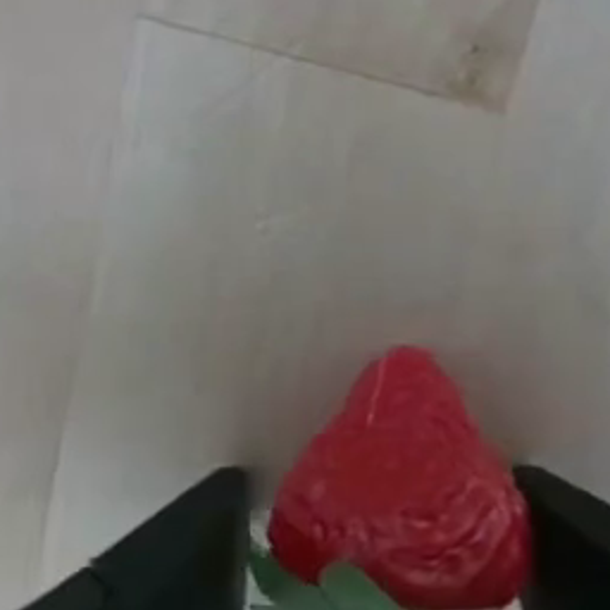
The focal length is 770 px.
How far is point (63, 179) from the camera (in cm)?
10.0
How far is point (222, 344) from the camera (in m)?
0.10
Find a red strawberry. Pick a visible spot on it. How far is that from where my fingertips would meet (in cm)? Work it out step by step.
Where the fingertips would meet: at (384, 508), depth ~ 11.0 cm
Red strawberry: at (399, 501), depth ~ 8.4 cm
Ahead = object depth - fingertip depth = 8.4 - 11.0 = -2.6 cm
Right of the fingertips ~ -0.1 cm
Down from the fingertips ~ -0.5 cm
Total distance = sqrt(ahead**2 + right**2 + down**2) = sqrt((-2.6)**2 + (-0.1)**2 + (-0.5)**2) = 2.6 cm
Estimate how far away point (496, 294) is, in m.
0.10
